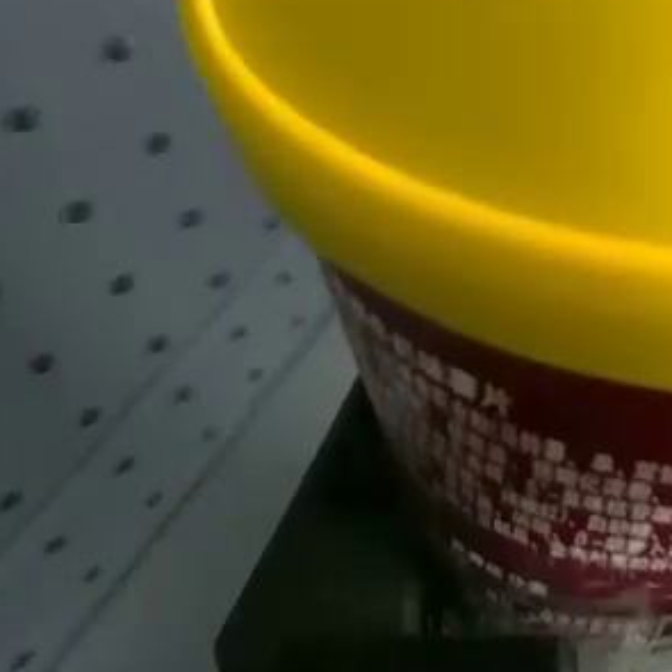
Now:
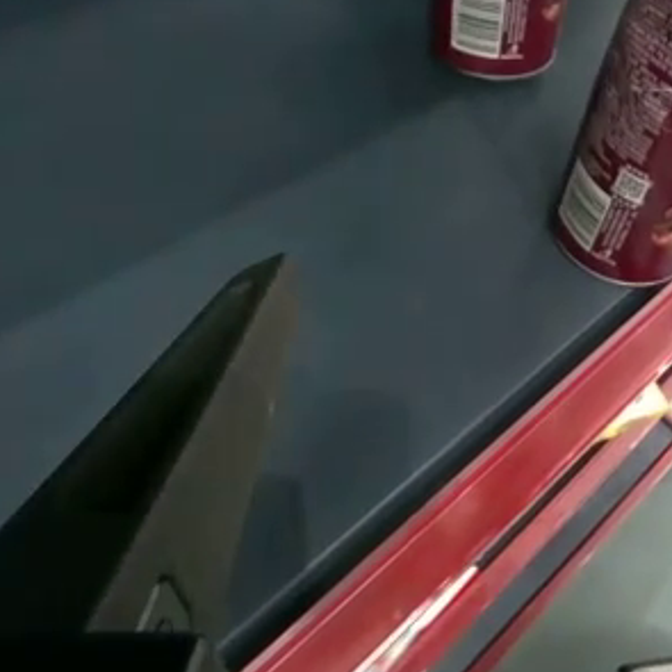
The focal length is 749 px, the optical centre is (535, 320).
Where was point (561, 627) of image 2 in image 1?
out of view
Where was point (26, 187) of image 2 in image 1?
out of view
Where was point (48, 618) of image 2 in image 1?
on the gripper
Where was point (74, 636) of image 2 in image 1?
on the gripper
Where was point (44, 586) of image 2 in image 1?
on the gripper
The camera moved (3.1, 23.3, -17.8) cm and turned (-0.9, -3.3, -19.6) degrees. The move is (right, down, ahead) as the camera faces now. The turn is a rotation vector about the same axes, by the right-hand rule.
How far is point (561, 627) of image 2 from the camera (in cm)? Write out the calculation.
Match in image 1: out of view, so can't triangulate
Estimated depth ≈ 118.0 cm
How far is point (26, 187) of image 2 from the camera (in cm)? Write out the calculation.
Match in image 1: out of view, so can't triangulate
Estimated depth ≈ 29.8 cm
